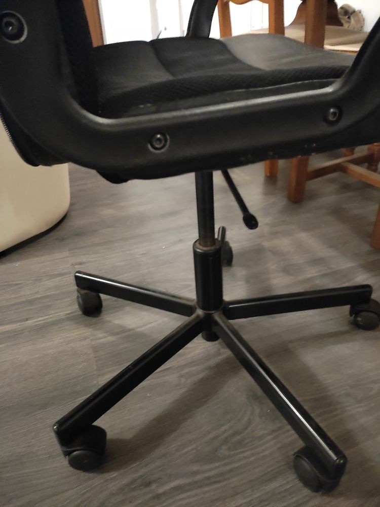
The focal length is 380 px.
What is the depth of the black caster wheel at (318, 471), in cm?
52.5
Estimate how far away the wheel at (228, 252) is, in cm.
99.1
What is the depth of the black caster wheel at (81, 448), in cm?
56.8
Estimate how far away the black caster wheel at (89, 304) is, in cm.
85.8
